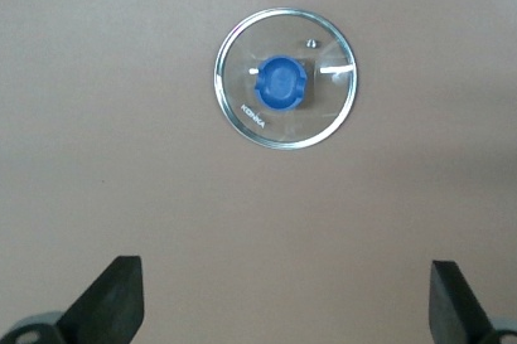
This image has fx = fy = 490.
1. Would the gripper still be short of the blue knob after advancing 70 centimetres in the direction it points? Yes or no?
No.
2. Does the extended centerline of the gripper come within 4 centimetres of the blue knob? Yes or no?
No.
